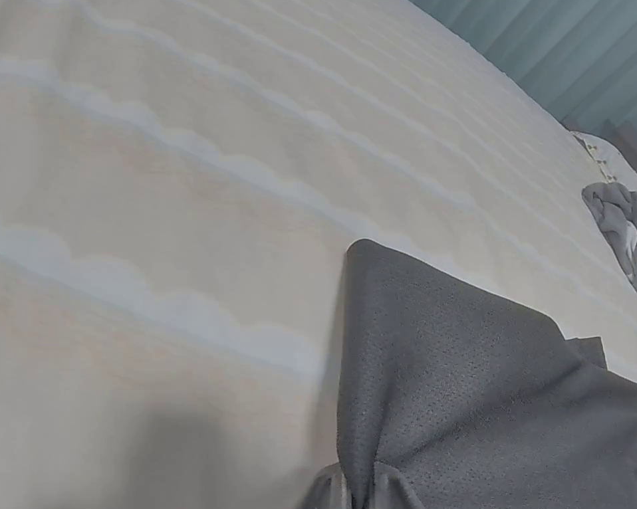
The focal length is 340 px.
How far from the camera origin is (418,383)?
0.388ft

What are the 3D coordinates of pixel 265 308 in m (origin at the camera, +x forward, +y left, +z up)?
(0.121, 0.019, -0.019)

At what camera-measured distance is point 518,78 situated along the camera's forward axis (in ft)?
4.340

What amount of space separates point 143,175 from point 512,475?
0.198m

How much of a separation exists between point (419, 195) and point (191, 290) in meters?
0.158

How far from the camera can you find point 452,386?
124mm

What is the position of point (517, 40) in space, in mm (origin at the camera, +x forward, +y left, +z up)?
(1202, -808, 932)

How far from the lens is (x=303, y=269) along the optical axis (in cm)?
13.9

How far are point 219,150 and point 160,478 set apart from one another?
0.437 ft

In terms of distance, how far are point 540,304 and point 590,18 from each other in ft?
5.327

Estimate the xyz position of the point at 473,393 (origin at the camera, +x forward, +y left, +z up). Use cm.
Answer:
(12.8, -6.4, -5.7)

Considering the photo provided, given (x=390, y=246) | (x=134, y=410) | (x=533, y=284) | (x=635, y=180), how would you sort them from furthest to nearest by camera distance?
(x=635, y=180) > (x=533, y=284) > (x=390, y=246) > (x=134, y=410)

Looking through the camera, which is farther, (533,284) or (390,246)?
(533,284)

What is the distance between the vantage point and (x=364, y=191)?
0.190 meters

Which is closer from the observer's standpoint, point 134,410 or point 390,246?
point 134,410

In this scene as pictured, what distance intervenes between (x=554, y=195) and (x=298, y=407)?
47.3 centimetres

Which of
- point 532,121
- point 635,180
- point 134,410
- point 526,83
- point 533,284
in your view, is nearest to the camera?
point 134,410

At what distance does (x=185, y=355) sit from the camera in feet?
0.311

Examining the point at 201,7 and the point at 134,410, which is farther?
the point at 201,7

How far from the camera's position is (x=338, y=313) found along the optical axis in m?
0.133

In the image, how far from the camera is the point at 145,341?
91 millimetres

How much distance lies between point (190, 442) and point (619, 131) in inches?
81.38

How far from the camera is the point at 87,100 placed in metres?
0.137
